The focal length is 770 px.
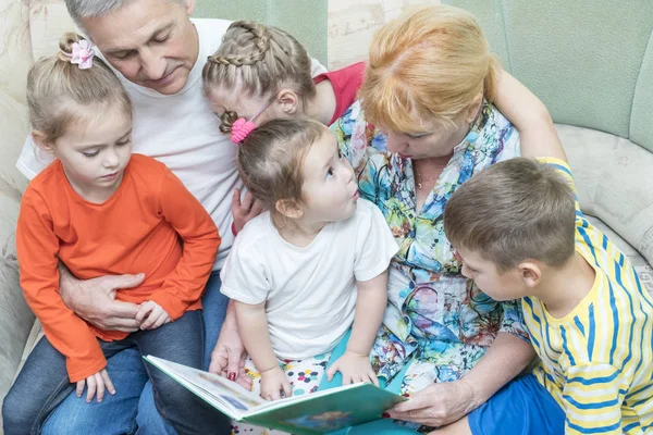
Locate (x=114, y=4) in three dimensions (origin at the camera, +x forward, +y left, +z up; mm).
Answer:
(1529, 421, 423)

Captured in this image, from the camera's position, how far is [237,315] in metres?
1.74

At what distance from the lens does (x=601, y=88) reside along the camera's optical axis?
2004 millimetres

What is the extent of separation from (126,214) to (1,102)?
1.95 feet

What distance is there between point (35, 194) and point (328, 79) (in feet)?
2.44

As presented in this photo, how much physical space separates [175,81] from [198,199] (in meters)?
0.35

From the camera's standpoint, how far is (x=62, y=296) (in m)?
1.82

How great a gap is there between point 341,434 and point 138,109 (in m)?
0.89

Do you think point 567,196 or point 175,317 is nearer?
point 567,196

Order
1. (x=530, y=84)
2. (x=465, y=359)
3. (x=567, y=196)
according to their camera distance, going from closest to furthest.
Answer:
(x=567, y=196) < (x=465, y=359) < (x=530, y=84)

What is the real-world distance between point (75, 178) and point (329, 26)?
83 cm

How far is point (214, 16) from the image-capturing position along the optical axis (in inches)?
83.5

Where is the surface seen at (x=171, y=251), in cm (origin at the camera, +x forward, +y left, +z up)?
(188, 38, -8)

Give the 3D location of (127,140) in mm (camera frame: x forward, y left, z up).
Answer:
(1715, 443, 171)

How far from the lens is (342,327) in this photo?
5.93ft

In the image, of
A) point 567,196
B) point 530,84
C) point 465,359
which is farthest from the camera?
point 530,84

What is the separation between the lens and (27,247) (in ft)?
5.81

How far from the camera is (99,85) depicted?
1646 mm

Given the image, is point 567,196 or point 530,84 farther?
point 530,84

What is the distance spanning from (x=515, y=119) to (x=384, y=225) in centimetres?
37

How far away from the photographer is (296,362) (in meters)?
1.81

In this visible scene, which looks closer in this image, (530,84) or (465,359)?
(465,359)

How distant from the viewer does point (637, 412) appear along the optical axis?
5.14 feet
